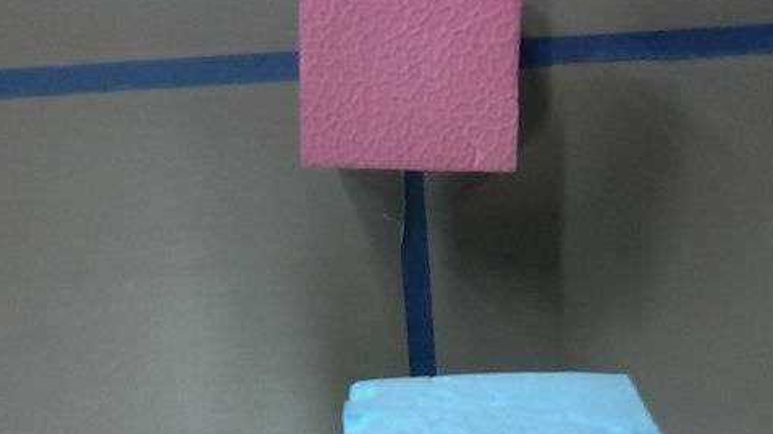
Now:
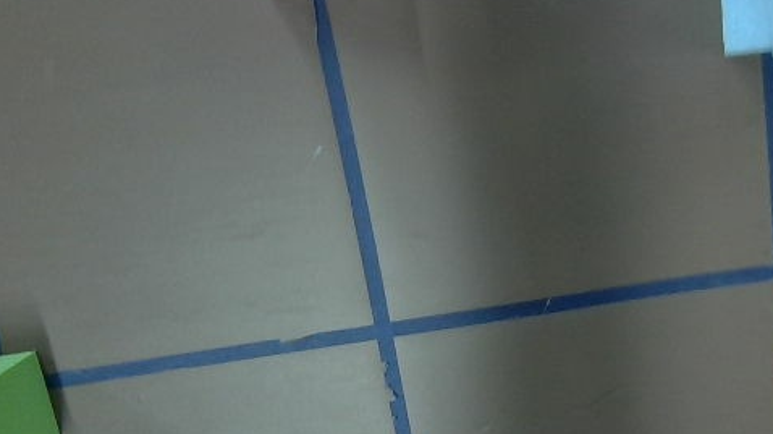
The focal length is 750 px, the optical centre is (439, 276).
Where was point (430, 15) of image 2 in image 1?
[584, 221]
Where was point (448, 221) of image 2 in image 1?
out of view
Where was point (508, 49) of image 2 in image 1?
[697, 283]
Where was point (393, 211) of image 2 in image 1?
out of view
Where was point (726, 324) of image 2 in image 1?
out of view
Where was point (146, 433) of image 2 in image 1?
out of view
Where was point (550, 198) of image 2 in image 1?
out of view
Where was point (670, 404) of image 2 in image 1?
out of view
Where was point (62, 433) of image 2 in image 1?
out of view
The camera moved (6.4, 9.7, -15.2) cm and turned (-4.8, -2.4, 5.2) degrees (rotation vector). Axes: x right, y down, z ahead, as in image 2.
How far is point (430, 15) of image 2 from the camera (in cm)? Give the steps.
Match in image 1: (584, 221)
Lens distortion: small
Corrected for the turn = (584, 221) rotated by (4.8, 2.4, -5.2) degrees = (610, 142)
Parallax in x = 610 − 430 = 180 px
Pixels from centre = 610 − 439 = 171 px
Depth = (focal length × move right − pixels from centre × move ahead) / parallax = (750 × 6.4 − 171 × (-15.2)) / 180 = (4800 − (-2599.2)) / 180 = 7399.2 / 180 = 41.1 cm
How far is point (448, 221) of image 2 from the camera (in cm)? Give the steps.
Match in image 1: out of view, so can't triangulate
Depth by eye ≈ 43.7 cm
